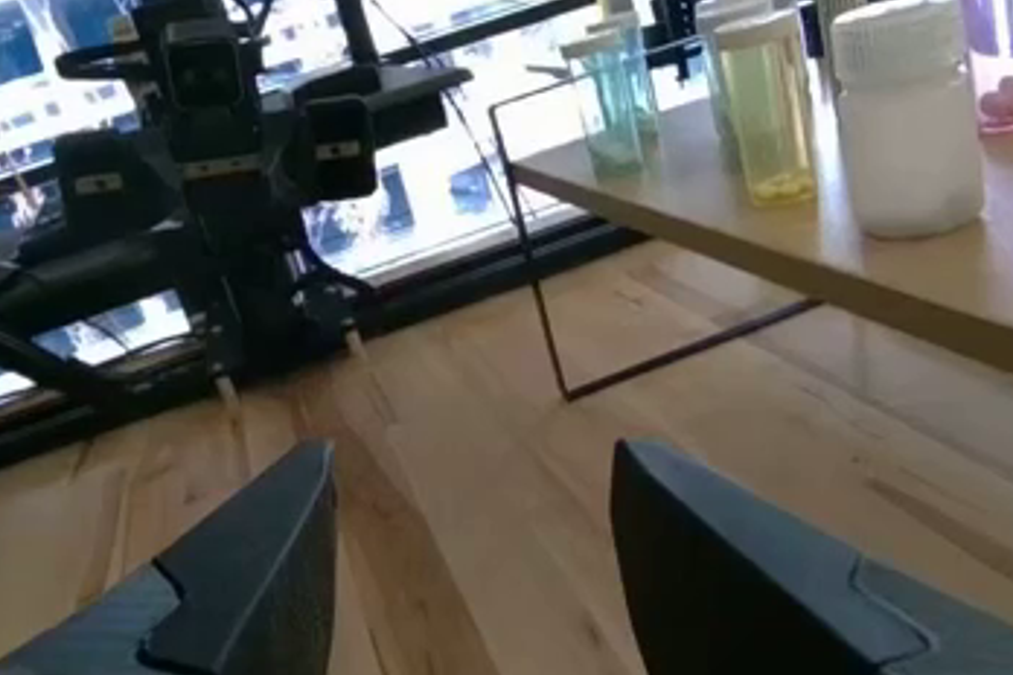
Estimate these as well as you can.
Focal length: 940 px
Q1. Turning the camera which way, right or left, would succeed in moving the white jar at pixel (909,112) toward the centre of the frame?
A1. right

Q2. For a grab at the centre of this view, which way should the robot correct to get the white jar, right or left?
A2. right

